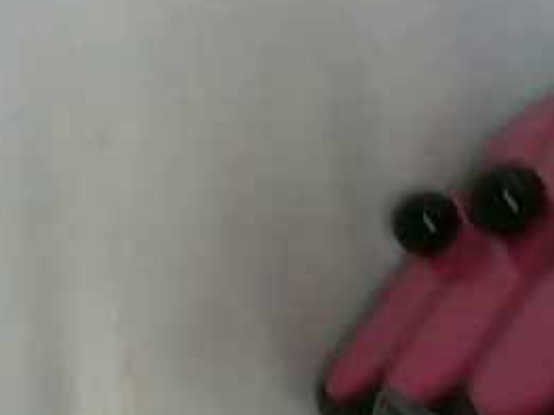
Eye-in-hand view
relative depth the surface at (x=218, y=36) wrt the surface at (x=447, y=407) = 116 mm.
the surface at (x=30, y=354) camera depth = 347 mm.
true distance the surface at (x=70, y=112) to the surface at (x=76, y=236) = 56 mm.
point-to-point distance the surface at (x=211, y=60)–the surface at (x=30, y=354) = 161 mm.
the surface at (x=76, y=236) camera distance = 363 mm.
